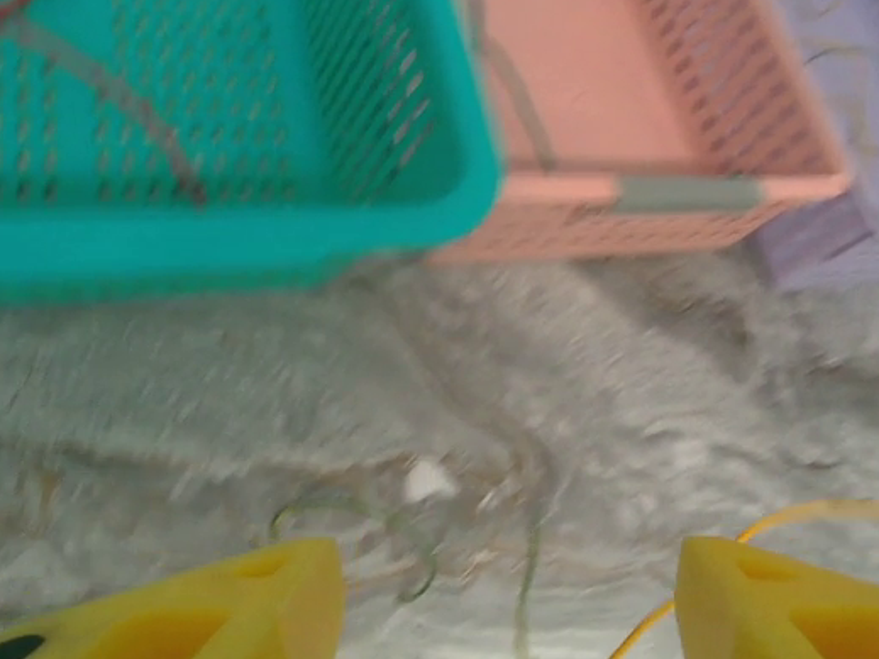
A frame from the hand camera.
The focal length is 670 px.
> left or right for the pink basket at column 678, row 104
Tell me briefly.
The pink basket at column 678, row 104? right.
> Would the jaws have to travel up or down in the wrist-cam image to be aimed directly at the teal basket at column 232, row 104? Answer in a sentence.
I'd say up.
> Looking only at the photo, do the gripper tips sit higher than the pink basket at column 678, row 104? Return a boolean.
False.
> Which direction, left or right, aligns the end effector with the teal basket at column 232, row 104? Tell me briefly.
Left, I think.
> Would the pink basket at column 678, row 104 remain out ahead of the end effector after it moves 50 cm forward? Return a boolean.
false
